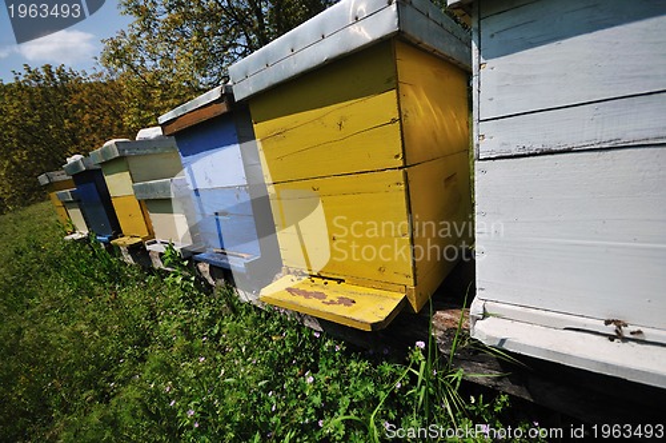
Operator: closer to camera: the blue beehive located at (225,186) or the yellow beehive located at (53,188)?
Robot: The blue beehive
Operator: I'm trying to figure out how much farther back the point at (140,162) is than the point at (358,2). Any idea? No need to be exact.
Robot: 105 cm
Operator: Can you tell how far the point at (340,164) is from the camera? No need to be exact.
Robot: 92 cm
